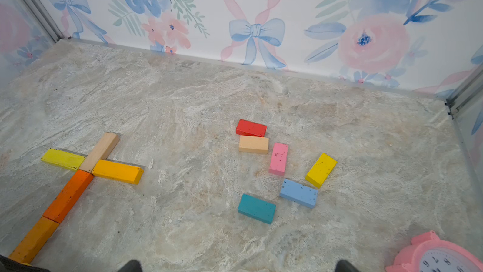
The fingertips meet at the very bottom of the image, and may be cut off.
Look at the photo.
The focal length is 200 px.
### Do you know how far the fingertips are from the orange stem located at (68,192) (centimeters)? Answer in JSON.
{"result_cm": 41.2}

